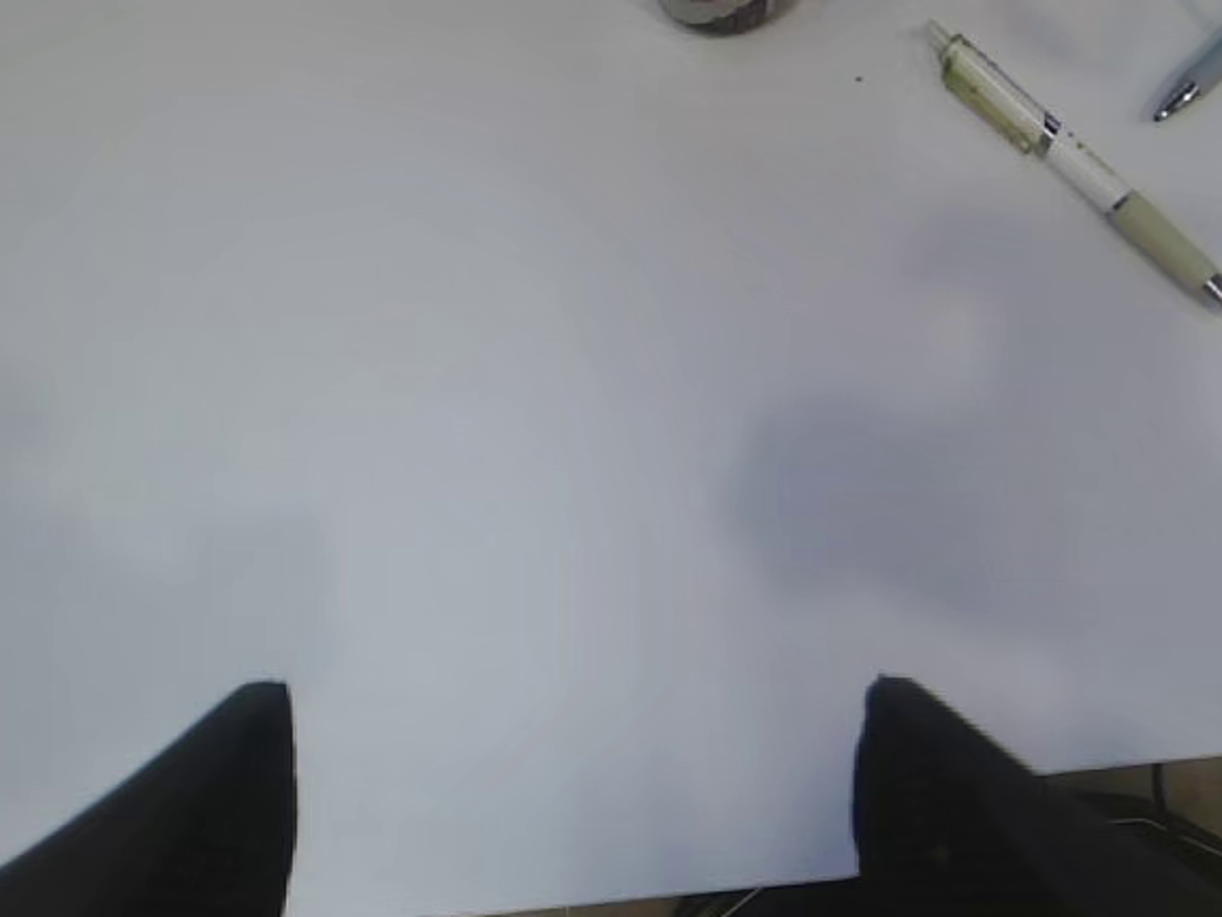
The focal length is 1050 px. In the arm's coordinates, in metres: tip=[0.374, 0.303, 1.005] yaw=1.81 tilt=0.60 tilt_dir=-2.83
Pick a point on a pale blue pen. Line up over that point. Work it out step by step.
Pale blue pen: pixel (1216, 63)
Where the gripper would land: (596, 733)
Gap right in the picture ≈ 0.221 m
Gap up in the picture ≈ 0.234 m
Picture right, in the arm's axes = (cos(yaw), sin(yaw)) = (cos(1.81), sin(1.81)) = (-0.237, 0.972)
Picture up, in the arm's axes = (-sin(yaw), cos(yaw)) = (-0.972, -0.237)
Move = gap right × picture right + gap up × picture up = 0.221 × (-0.237, 0.972) + 0.234 × (-0.972, -0.237) = (-0.280, 0.159) m
Goal = tip + move = (0.374, 0.303) + (-0.280, 0.159) = (0.094, 0.462) m
Length of the move = √((-0.280)² + 0.159²) = 0.322 m
Lined up to begin with (within 0.02 m)? 0.322 ≥ 0.02, so no
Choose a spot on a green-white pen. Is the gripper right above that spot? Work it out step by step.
Green-white pen: pixel (973, 75)
Where the gripper would land: (596, 733)
Gap right in the picture ≈ 0.136 m
Gap up in the picture ≈ 0.231 m
Picture right, in the arm's axes = (cos(yaw), sin(yaw)) = (cos(1.81), sin(1.81)) = (-0.237, 0.972)
Picture up, in the arm's axes = (-sin(yaw), cos(yaw)) = (-0.972, -0.237)
Move = gap right × picture right + gap up × picture up = 0.136 × (-0.237, 0.972) + 0.231 × (-0.972, -0.237) = (-0.257, 0.077) m
Goal = tip + move = (0.374, 0.303) + (-0.257, 0.077) = (0.117, 0.380) m
Length of the move = √((-0.257)² + 0.077²) = 0.268 m
Lined up (within 0.02 m)? 0.268 ≥ 0.02, so no
